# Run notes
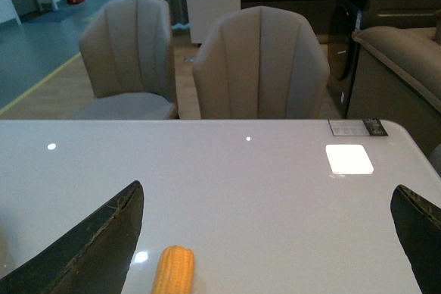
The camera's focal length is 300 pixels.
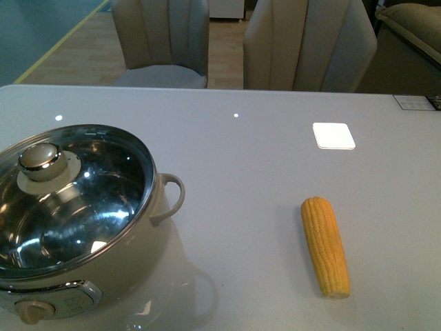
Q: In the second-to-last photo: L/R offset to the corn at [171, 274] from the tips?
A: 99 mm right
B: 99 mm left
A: B: 99 mm left
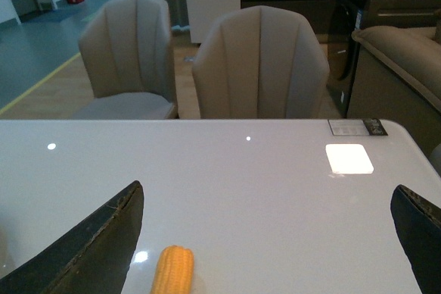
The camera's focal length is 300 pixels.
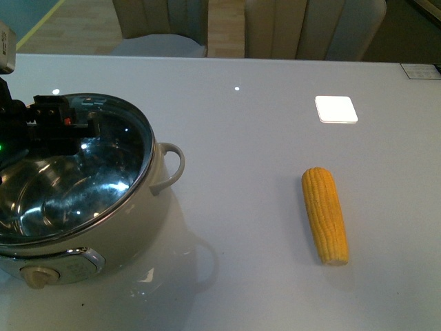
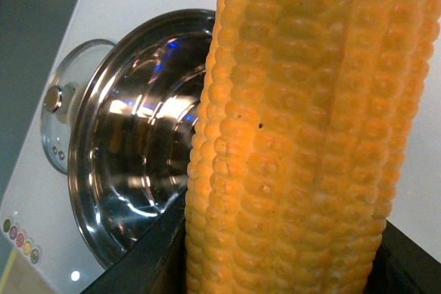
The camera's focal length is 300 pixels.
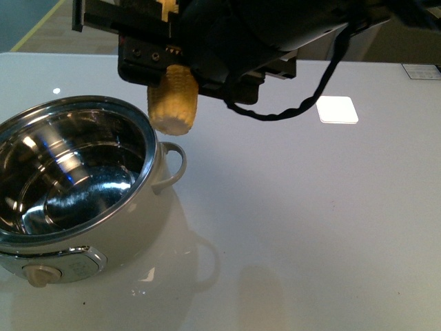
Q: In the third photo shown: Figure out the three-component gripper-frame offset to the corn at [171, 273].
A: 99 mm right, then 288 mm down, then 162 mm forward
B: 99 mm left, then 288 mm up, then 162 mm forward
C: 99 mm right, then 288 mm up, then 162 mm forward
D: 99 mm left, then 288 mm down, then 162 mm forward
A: D: 99 mm left, then 288 mm down, then 162 mm forward
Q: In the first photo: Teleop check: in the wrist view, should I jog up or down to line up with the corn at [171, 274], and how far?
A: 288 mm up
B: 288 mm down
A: B: 288 mm down
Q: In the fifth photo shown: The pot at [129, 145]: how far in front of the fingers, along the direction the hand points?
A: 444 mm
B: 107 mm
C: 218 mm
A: C: 218 mm
